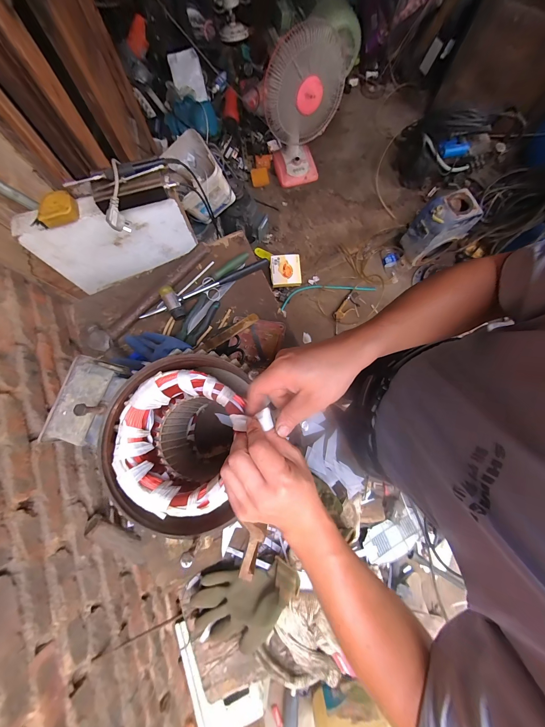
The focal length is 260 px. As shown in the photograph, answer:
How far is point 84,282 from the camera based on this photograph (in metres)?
0.740

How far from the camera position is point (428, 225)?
1238mm

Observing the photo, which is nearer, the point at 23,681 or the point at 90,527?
the point at 23,681

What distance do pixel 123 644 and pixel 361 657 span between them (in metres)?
0.687

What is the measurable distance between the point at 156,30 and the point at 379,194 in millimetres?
1393

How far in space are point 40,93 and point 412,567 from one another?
2.133 metres

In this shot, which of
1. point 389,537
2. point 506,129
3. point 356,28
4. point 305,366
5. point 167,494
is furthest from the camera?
point 356,28

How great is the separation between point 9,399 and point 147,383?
51.3cm

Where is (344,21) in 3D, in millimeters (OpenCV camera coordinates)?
(388, -1846, 1430)

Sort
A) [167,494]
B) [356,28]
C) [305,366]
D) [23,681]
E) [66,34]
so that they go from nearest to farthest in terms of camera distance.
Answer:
[305,366], [167,494], [23,681], [66,34], [356,28]

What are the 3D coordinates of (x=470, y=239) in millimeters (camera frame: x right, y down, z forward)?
(1071, -671, 1433)

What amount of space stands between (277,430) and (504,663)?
25.7 centimetres

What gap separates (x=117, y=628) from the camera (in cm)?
65.5

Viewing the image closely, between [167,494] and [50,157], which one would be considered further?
[50,157]

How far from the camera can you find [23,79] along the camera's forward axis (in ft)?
2.013

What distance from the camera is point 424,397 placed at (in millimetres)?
351

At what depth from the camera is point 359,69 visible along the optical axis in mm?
1692

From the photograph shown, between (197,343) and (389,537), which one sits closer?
(197,343)

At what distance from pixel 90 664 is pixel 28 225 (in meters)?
0.944

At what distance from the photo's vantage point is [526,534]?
0.195 metres

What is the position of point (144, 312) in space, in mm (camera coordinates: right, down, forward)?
(-303, -120, 628)

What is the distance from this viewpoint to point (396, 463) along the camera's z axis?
395 mm

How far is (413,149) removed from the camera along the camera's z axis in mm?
1372
